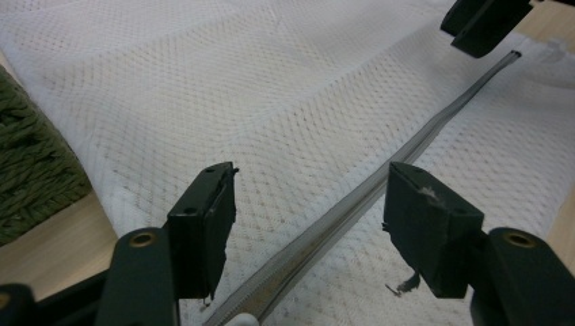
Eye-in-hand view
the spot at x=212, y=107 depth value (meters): 0.211
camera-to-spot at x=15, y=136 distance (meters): 0.118
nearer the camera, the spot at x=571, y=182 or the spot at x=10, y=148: spot at x=10, y=148
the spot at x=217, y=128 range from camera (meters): 0.198
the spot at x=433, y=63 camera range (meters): 0.272
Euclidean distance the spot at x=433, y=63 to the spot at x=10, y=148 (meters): 0.304
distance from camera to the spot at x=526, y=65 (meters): 0.280
